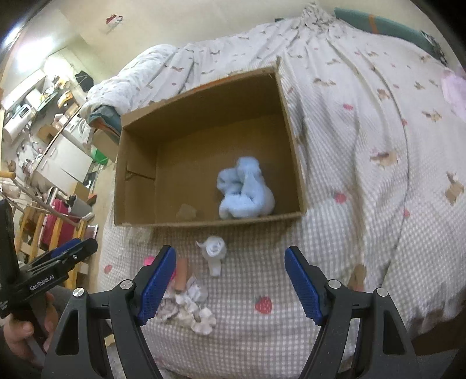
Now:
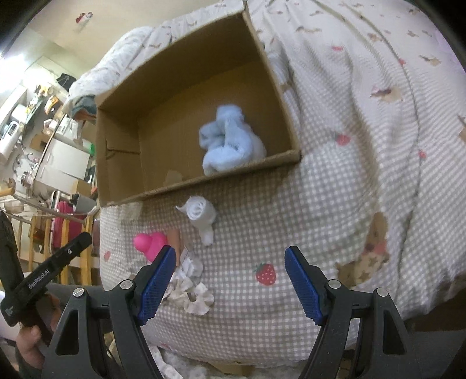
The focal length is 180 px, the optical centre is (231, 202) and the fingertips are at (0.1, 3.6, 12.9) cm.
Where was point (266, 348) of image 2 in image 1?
[258, 366]
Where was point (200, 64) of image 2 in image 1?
[227, 109]
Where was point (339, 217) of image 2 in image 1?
[328, 264]
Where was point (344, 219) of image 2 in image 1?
[332, 266]
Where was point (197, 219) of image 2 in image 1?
[214, 256]
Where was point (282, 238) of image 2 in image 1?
[279, 277]
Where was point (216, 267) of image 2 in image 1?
[220, 295]
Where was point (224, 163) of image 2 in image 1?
[240, 211]
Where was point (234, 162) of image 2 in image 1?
[249, 211]
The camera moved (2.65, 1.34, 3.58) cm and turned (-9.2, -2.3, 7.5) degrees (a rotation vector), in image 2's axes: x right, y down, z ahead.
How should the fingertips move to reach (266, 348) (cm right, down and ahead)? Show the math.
Match in image 1: (258, 366)
Lens distortion: too large to triangulate
Depth ≈ 14.2 cm
Right of the camera ≈ 3.8 cm
Down from the camera ≈ 15.7 cm
Offset = (right, down, depth) − fingertips = (3.8, 15.7, 14.2) − (0.1, 3.6, 12.9) = (3.7, 12.1, 1.3) cm
Between the fingers? no
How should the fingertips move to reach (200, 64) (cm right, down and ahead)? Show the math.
Match in image 1: (227, 109)
Lens distortion: too large to triangulate
Depth ≈ 20.6 cm
Right of the camera ≈ -4.7 cm
Down from the camera ≈ -20.5 cm
Offset = (right, down, depth) − fingertips = (-4.7, -20.5, 20.6) − (0.1, 3.6, 12.9) = (-4.8, -24.1, 7.7) cm
Between the fingers? no
